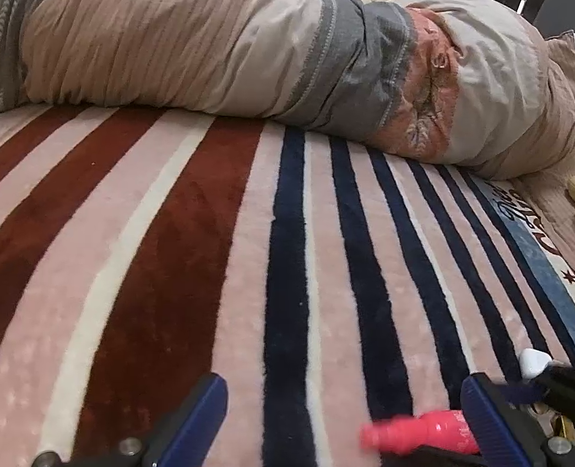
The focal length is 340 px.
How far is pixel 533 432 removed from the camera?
0.197ft

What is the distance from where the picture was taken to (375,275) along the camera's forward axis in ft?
0.972

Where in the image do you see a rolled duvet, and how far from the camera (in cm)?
[236,49], 39.7 cm

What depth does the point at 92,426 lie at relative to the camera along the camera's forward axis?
0.140m

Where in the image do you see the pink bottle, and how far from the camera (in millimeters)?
[415, 432], 155 millimeters

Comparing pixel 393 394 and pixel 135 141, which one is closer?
pixel 393 394

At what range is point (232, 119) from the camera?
49.2 cm

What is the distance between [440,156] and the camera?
0.536 m

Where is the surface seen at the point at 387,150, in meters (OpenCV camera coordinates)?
(0.164, -0.145, 0.545)

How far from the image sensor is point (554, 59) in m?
0.487

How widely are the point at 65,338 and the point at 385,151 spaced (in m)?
0.525

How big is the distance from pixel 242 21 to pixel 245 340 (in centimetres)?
39.3

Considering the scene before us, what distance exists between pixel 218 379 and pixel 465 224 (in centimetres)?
42.9

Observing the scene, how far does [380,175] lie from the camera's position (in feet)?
1.563

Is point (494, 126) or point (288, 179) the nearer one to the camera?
point (288, 179)

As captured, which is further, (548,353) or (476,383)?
(548,353)

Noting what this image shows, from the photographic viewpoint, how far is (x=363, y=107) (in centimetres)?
47.4

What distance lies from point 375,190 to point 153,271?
0.301 m

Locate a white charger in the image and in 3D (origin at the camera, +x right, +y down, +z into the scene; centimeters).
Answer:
(534, 360), at (22.5, 11.2, 23.2)

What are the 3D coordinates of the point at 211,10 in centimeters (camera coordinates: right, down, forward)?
(-11.1, -29.1, 36.3)
